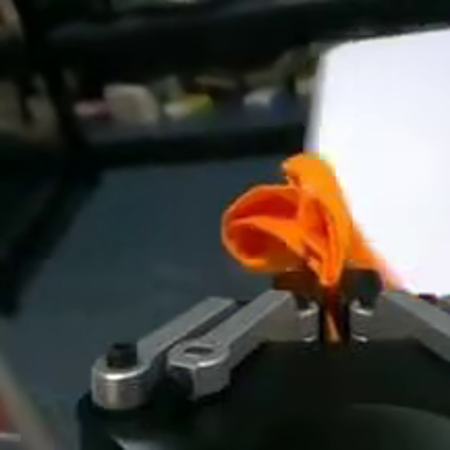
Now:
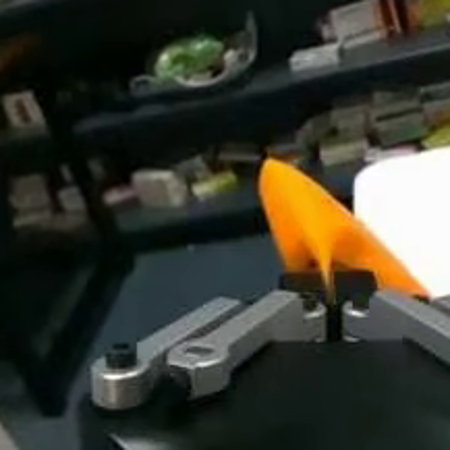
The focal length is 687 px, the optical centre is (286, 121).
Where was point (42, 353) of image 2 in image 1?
[1, 256]
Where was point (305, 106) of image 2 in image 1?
[286, 36]
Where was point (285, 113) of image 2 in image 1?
[264, 41]
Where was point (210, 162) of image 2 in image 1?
[185, 83]
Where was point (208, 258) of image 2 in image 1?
[175, 178]
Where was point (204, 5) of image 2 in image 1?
out of view
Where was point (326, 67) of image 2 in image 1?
out of view
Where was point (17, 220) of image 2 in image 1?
out of view
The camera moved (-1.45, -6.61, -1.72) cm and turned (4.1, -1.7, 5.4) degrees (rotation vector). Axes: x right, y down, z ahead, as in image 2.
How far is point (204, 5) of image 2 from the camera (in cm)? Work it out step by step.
Same point in image 1: out of view, so can't triangulate
Depth by eye ≈ 198.9 cm
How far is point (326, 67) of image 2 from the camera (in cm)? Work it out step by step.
Same point in image 1: out of view, so can't triangulate
Depth by eye ≈ 176.4 cm
